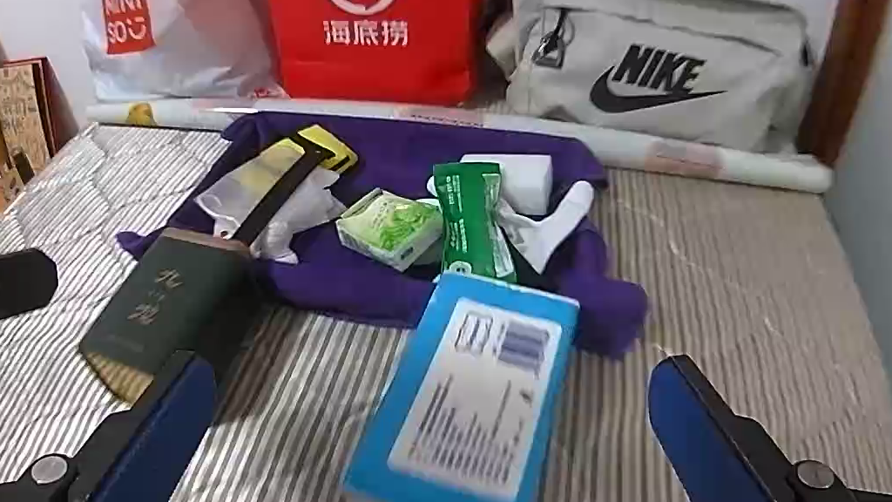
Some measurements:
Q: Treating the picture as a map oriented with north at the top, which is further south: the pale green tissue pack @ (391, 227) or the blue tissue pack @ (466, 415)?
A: The blue tissue pack.
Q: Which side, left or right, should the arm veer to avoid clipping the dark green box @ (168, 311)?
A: Right.
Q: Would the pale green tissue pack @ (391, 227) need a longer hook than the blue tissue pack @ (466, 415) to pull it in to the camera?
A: Yes.
